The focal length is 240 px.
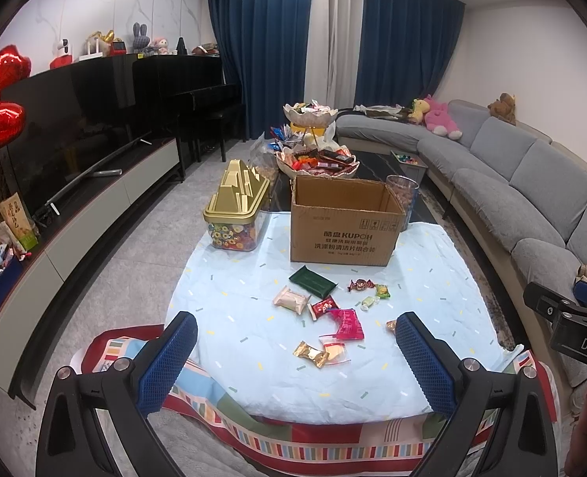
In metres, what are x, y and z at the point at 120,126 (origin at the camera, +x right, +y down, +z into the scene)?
(-1.292, -0.845, 1.327)

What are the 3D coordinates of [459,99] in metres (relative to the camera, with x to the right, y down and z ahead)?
(2.088, -1.776, 2.140)

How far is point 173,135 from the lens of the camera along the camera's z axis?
1.637 metres

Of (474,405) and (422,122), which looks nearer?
(474,405)

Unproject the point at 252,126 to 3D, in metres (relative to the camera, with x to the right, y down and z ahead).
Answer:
(-0.492, -1.347, 2.659)

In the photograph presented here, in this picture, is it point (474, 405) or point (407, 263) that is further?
point (407, 263)

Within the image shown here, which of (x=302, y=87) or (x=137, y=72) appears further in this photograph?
(x=302, y=87)

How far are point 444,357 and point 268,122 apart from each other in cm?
294.5

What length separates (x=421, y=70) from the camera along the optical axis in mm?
2036

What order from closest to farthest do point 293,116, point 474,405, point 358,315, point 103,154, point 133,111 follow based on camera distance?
point 474,405, point 358,315, point 293,116, point 103,154, point 133,111

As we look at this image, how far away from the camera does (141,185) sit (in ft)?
4.291

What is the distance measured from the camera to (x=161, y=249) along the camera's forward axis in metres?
1.189

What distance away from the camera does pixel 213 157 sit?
2.302 metres

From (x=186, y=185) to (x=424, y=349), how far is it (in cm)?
201.8

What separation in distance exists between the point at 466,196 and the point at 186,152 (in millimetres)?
2200

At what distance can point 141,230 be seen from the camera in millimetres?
1324

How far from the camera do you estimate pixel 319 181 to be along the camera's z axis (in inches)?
22.74

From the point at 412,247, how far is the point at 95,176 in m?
1.664

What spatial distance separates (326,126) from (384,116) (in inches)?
65.28

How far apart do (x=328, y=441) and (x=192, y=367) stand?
293mm

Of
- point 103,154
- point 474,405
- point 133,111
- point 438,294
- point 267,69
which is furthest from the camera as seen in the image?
point 267,69

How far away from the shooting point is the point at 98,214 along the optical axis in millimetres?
951

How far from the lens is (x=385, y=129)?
1877mm
